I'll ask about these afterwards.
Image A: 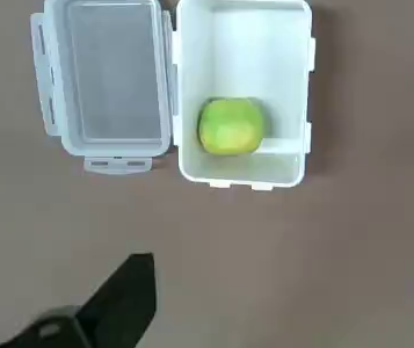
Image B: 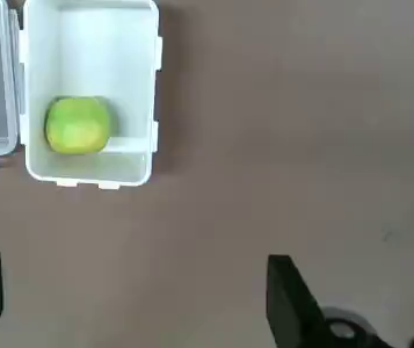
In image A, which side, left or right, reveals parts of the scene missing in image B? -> Left.
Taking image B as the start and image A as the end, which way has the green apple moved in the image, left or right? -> Right.
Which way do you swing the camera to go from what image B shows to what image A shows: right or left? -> Left.
